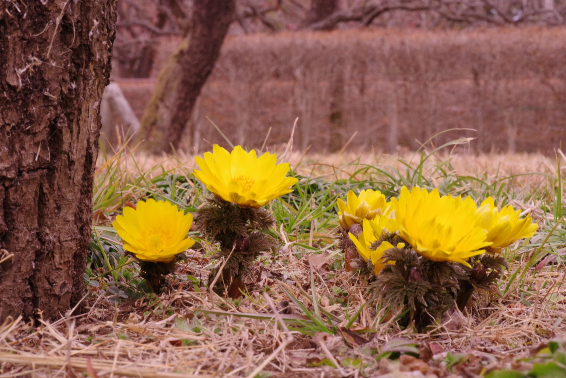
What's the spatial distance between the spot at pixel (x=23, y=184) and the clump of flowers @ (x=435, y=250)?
7.0 inches.
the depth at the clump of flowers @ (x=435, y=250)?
12.0 inches.
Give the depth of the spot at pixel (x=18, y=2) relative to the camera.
12.0 inches.
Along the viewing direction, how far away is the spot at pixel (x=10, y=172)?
12.3 inches.
